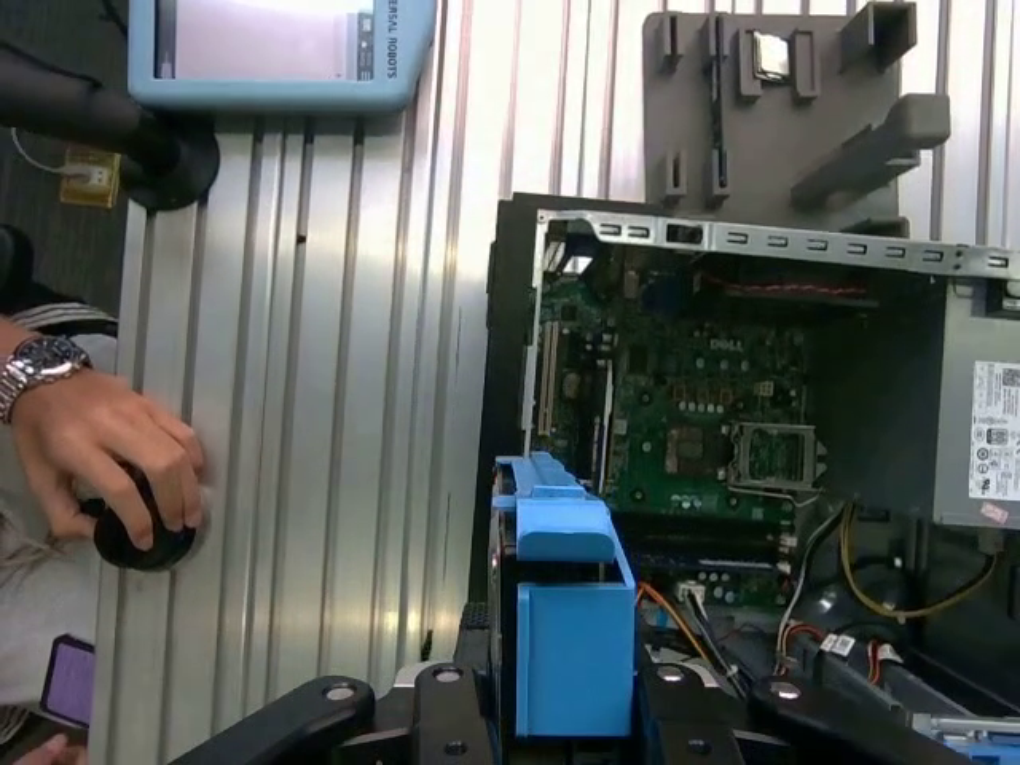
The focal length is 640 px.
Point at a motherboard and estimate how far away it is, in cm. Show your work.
Location: (678, 413)
Opposite edges: (669, 577), (687, 284)
Size in pixels = sqrt((687 - 669)^2 + (577 - 284)^2) = 294 px
Real size ≈ 21.5 cm
Distance from the camera = focal length * real size / size in pixels = 640 * 21.5 / 294 = 46.8 cm
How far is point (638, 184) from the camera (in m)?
0.51
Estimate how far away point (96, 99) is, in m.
0.42
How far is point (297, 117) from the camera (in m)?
0.51
